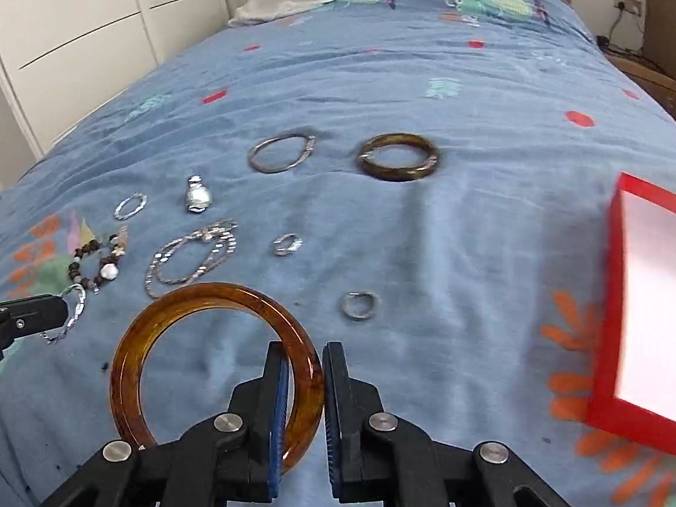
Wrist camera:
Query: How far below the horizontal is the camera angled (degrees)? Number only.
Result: 45
